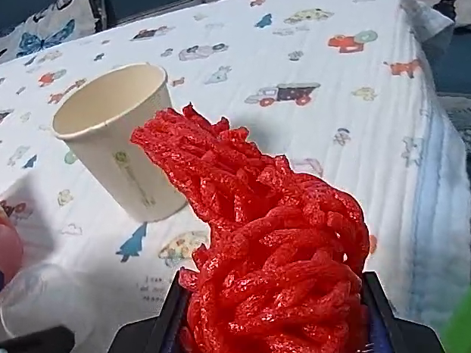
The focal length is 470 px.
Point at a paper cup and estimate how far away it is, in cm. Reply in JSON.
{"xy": [129, 85], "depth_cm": 28.5}
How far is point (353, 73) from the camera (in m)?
0.358
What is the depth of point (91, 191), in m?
0.337
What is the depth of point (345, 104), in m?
0.331
